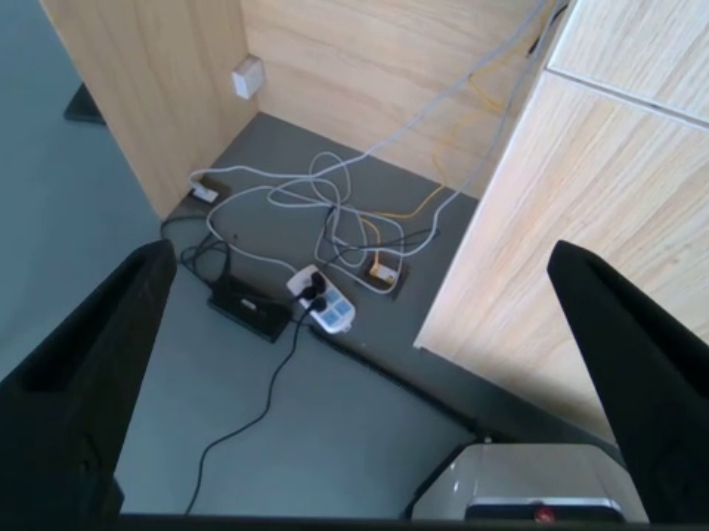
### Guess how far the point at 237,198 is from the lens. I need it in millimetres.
The point at 237,198 sits about 1242 millimetres away.

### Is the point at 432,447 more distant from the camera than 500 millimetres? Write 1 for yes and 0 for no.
1

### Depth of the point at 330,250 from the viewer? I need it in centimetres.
Its depth is about 118.5 centimetres.

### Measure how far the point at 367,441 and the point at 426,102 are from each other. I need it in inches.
About 29.1 inches.

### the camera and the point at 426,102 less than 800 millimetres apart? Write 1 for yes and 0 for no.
0

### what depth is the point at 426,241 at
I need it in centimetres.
Estimated at 120.4 centimetres.

